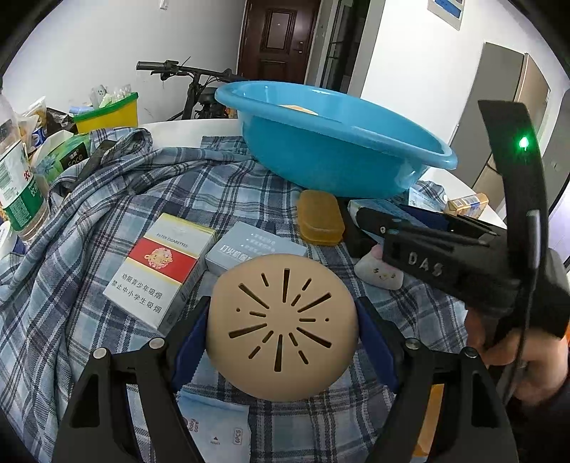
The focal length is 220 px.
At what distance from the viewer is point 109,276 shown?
0.14 meters

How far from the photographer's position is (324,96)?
1.200 ft

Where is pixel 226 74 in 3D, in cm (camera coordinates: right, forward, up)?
(-23.1, 66.3, 65.9)

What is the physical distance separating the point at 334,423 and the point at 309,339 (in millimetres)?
73

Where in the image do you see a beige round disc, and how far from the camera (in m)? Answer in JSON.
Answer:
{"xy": [281, 331], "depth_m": 0.096}

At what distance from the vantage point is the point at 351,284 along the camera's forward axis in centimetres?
17.7

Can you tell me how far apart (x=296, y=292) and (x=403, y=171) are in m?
0.17

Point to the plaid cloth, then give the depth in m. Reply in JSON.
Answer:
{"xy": [107, 199], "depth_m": 0.158}

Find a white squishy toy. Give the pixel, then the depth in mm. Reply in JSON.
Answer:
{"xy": [379, 272], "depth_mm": 169}

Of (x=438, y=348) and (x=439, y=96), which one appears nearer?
(x=438, y=348)

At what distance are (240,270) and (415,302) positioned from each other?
0.15 m

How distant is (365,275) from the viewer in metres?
0.17

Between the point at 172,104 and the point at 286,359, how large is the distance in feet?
5.28

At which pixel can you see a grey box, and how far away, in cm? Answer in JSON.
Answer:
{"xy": [249, 246], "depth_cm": 16.3}

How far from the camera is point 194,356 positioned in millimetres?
80

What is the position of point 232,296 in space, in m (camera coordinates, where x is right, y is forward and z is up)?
(-0.026, 0.105, -0.028)

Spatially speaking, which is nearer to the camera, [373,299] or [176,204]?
[373,299]

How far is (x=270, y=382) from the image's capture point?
0.08 meters

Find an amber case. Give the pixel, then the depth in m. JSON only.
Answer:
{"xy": [321, 217], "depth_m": 0.201}

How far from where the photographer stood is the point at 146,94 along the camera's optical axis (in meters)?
0.77

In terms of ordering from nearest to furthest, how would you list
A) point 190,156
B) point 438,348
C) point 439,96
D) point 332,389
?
1. point 332,389
2. point 438,348
3. point 190,156
4. point 439,96

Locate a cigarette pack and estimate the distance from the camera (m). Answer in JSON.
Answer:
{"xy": [160, 271], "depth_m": 0.132}

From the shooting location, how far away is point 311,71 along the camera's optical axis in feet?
8.96
